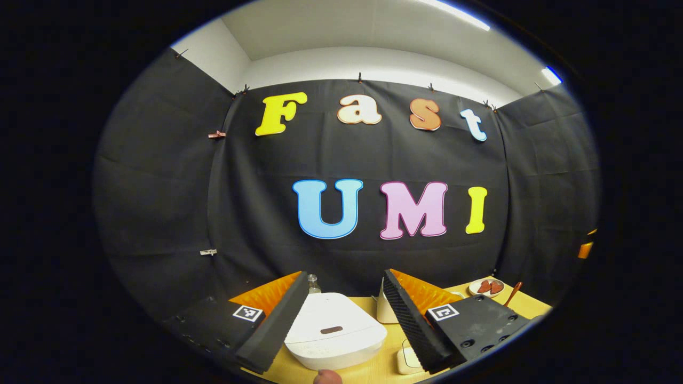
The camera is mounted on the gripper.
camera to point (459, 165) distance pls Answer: About 725 mm.
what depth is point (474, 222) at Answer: 670 mm.
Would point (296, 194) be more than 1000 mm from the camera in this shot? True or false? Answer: False
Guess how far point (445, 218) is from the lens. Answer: Close to 717 mm.
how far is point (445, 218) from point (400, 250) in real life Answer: About 285 mm, straight-line.
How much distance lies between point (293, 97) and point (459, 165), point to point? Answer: Somewhere around 1010 mm.
